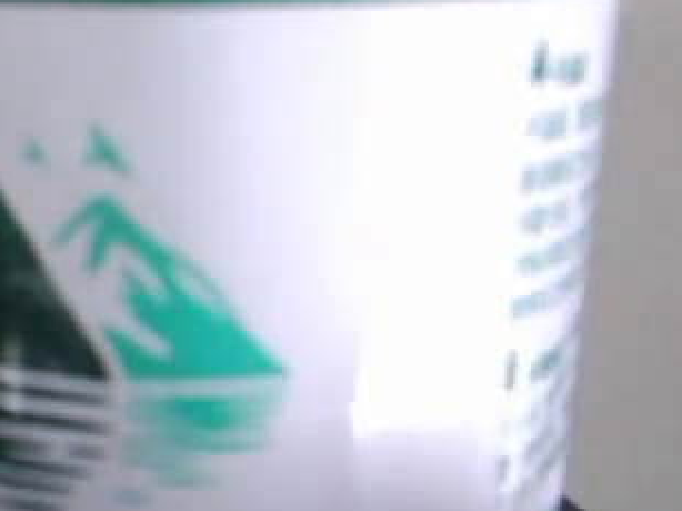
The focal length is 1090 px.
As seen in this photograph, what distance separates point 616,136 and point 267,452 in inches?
5.35

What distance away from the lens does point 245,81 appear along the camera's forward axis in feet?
0.205

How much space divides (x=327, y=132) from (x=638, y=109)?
0.445ft

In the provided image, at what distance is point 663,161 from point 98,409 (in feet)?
0.480

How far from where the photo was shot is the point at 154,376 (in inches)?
2.60

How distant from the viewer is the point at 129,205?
0.063 metres

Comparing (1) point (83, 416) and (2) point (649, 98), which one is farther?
(2) point (649, 98)

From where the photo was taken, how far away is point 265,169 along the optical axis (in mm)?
64

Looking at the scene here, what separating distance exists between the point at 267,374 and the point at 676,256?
14.3 centimetres

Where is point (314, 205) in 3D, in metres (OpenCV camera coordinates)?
(-0.002, -0.003, 0.066)

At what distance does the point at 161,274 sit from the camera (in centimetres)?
6.4

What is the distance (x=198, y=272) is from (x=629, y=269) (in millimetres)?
144

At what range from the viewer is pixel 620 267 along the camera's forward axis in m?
0.197

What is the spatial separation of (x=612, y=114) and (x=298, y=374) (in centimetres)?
13.4

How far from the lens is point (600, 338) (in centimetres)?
19.8

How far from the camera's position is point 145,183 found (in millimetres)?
63

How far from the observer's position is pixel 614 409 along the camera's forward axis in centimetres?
20.3

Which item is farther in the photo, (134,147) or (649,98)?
(649,98)

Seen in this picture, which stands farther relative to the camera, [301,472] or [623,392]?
[623,392]

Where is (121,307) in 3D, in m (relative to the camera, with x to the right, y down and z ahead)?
(-0.013, 0.003, 0.065)

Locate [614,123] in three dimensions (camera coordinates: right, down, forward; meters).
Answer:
(0.045, -0.022, 0.190)
